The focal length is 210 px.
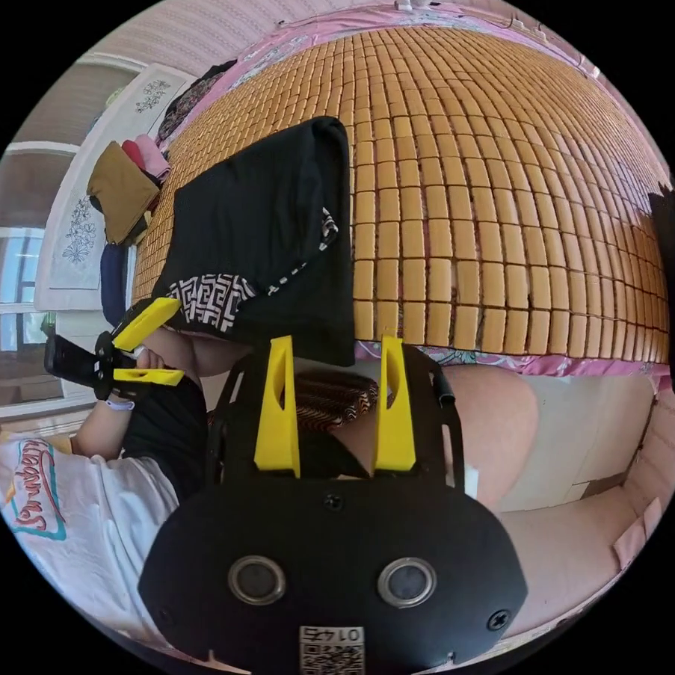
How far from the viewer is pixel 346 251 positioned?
19.5 cm

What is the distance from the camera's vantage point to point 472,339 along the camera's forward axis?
16.0cm

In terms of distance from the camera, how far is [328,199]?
202 mm

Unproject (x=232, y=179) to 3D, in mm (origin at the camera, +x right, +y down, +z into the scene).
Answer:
(-174, -264, 266)

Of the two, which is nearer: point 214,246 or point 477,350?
point 477,350

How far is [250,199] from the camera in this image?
24.7cm

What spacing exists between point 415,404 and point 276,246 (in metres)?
0.230

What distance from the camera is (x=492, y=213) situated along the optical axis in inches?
5.58

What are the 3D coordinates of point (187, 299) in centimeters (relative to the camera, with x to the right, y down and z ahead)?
(-26.3, -6.7, 30.9)

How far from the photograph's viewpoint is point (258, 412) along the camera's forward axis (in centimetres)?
7.3

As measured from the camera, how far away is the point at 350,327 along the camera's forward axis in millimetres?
201

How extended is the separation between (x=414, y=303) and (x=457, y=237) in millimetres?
74

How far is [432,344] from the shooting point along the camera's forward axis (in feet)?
0.579

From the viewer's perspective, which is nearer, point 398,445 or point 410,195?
point 398,445

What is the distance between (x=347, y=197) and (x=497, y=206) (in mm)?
150

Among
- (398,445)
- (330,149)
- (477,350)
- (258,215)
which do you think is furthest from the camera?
(258,215)

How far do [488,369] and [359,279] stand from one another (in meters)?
0.154

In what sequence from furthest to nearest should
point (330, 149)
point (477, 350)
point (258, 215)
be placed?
point (258, 215), point (330, 149), point (477, 350)

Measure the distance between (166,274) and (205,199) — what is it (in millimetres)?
179

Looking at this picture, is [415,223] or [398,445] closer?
[398,445]

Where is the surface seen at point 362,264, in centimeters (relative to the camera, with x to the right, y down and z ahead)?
(2.4, -7.0, 19.4)

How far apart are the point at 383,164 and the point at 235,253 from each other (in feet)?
0.718

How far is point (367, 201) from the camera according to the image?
0.188m
